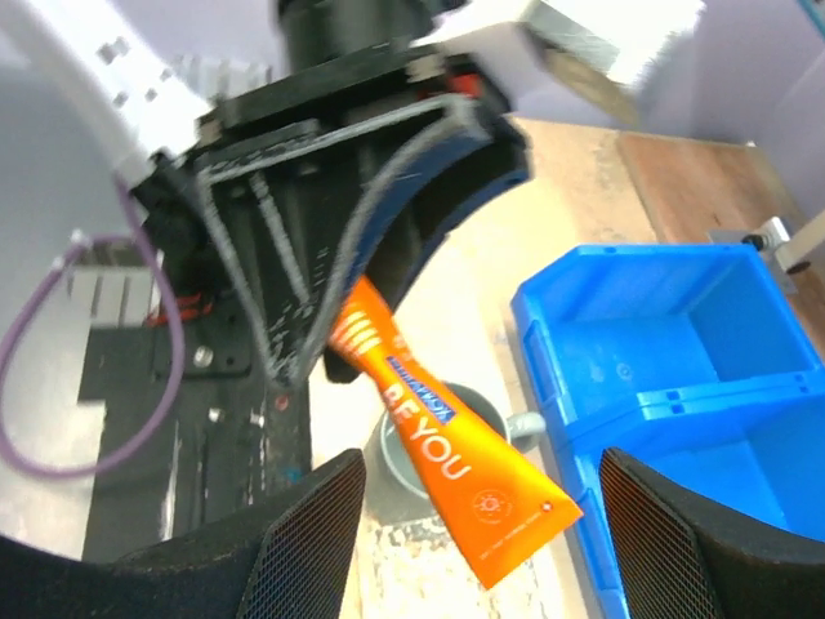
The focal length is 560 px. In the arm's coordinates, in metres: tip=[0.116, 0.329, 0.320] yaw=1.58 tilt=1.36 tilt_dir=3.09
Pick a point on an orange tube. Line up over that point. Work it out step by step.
Orange tube: at (503, 506)
Spot straight below the gripper: (433, 524)
Gap right in the picture ≈ 0.023 m
Gap up in the picture ≈ 0.006 m
Picture right, in the arm's axes = (cos(yaw), sin(yaw)) = (cos(1.58), sin(1.58)) = (-0.009, 1.000)
Picture up, in the arm's axes = (-sin(yaw), cos(yaw)) = (-1.000, -0.009)
Move = gap right × picture right + gap up × picture up = 0.023 × (-0.009, 1.000) + 0.006 × (-1.000, -0.009) = (-0.006, 0.023) m
Target = tip + move = (0.116, 0.329) + (-0.006, 0.023) = (0.110, 0.352) m
Length of the move = √((-0.006)² + 0.023²) = 0.024 m
Already lined up (within 0.02 m)? 0.024 ≥ 0.02, so no
